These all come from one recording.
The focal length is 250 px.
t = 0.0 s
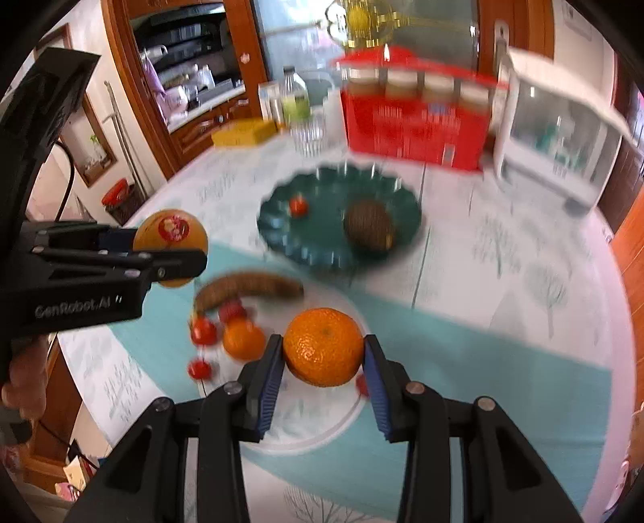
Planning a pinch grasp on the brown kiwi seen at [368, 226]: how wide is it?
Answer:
2.4 inches.
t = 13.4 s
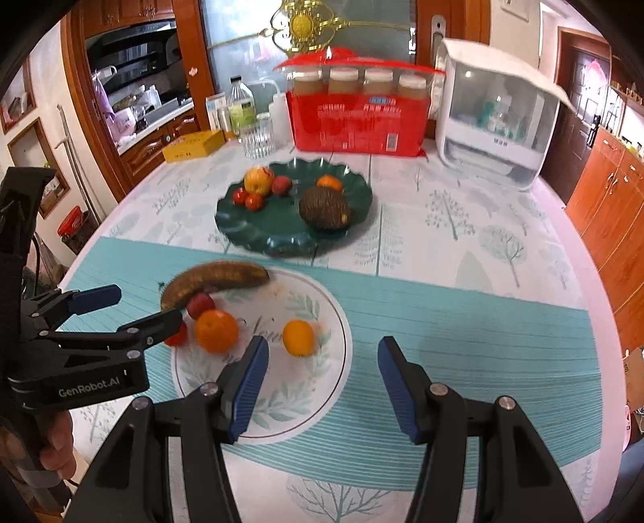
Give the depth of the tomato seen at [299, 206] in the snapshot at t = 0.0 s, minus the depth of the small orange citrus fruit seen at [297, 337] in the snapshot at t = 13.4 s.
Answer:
5.4 inches.
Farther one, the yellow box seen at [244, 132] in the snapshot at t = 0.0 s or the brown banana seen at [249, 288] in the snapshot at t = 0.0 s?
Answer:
The yellow box.
